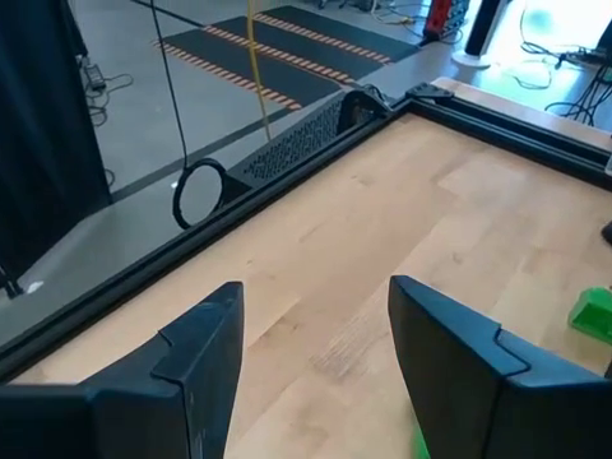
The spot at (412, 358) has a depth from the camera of 9.3 cm.
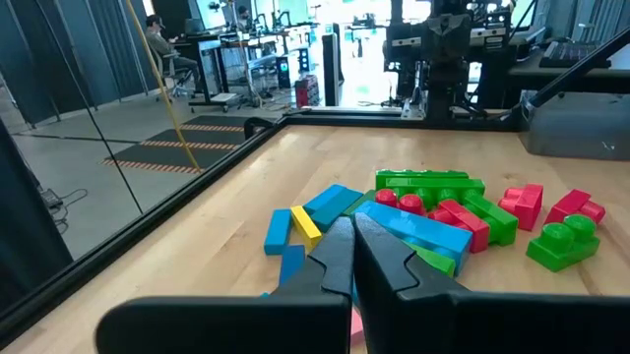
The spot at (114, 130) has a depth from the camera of 401.3 cm.
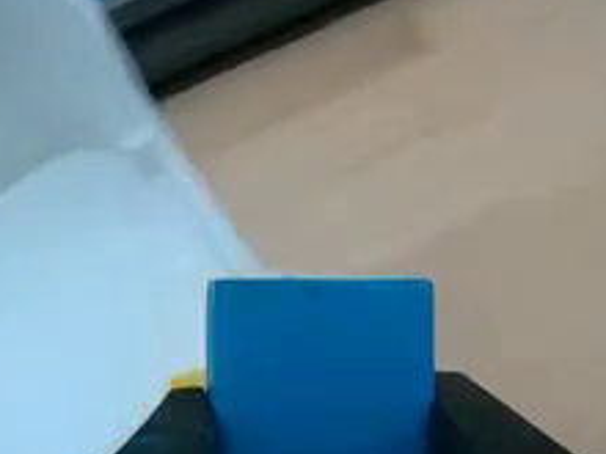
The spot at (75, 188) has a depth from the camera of 23.1 cm.
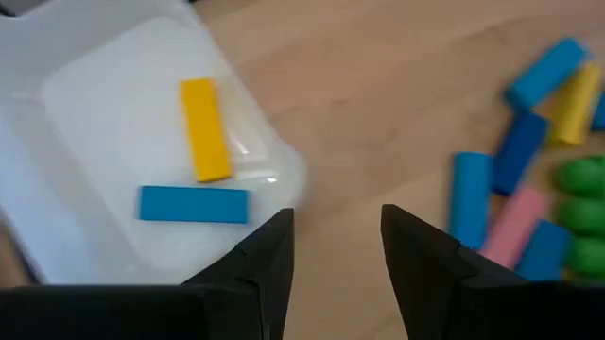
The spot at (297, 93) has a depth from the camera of 25.1 cm.
